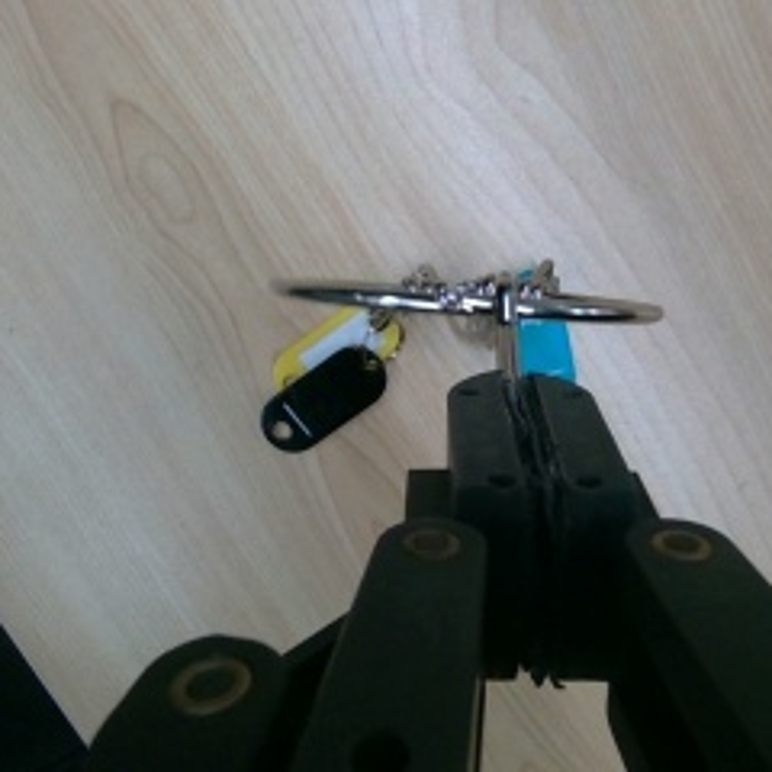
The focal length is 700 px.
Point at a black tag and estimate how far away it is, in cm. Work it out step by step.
Pixel: (342, 384)
Edges: (267, 439), (377, 360)
Size in the image = √((377 - 267)² + (439 - 360)²) = 135 px
True size ≈ 4.6 cm
Distance from the camera = focal length × true size / size in the image = 700 × 4.6 / 135 = 23.9 cm
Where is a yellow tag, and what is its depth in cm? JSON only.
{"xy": [345, 329], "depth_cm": 23.5}
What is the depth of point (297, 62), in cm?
22.6
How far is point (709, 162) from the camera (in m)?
0.236
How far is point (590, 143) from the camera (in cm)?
23.4
